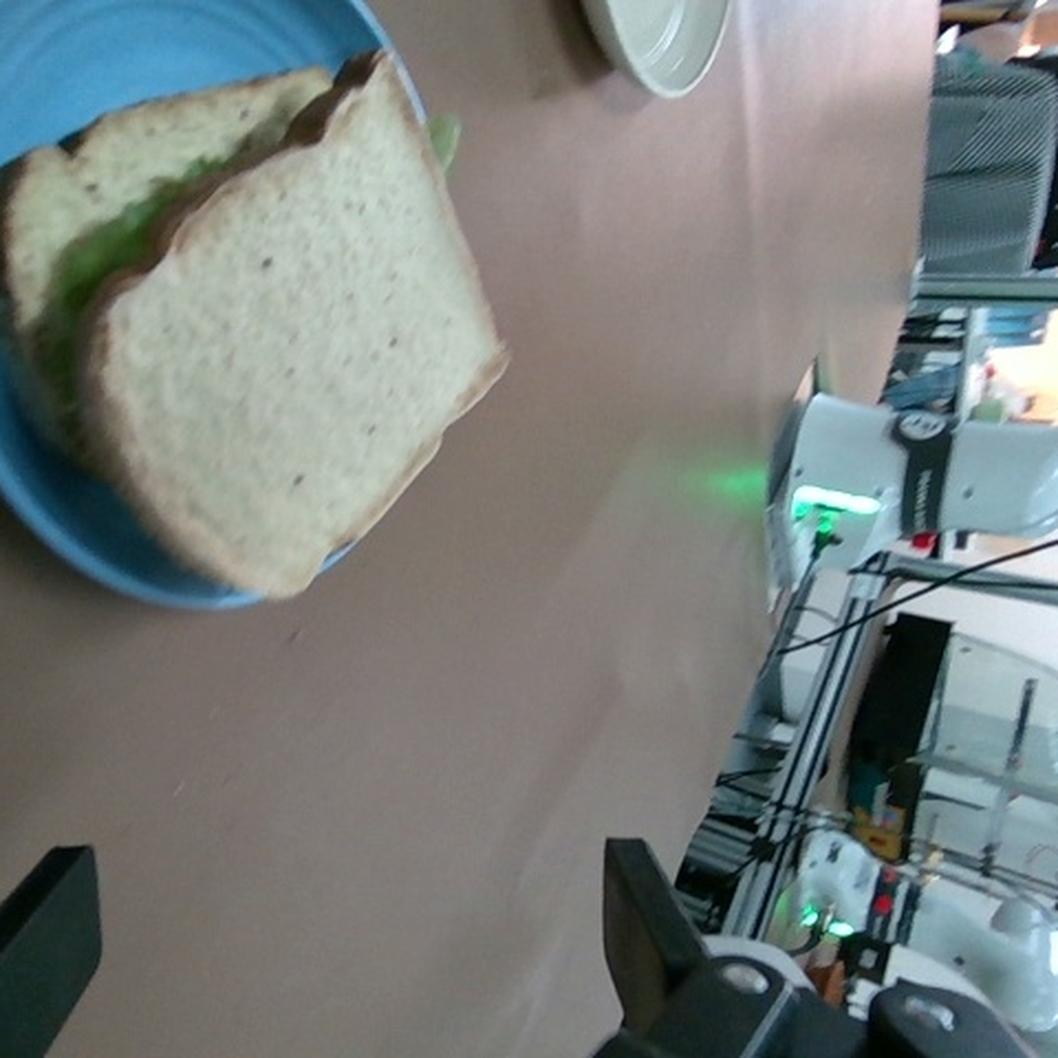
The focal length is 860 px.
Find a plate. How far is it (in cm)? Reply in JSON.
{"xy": [34, 67], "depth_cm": 21.4}
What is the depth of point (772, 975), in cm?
10.4
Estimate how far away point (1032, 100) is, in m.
1.62
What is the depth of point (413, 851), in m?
0.44
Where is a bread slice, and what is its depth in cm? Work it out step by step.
Location: (278, 373)
Edge pixels: (186, 204), (425, 463)
Span in pixels = √((425 - 186)² + (463 - 204)²) = 352 px
Physical span ≈ 10.8 cm
Depth = focal length · physical span / span in pixels = 860 · 10.8 / 352 = 26.4 cm
